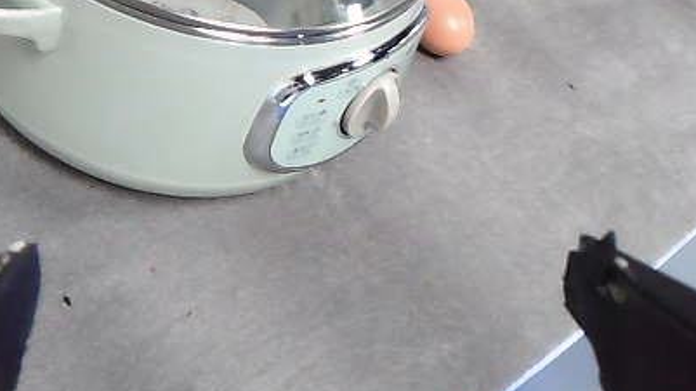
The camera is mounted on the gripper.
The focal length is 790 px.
* **finger-to-pot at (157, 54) gap (centimetres):** 20.8
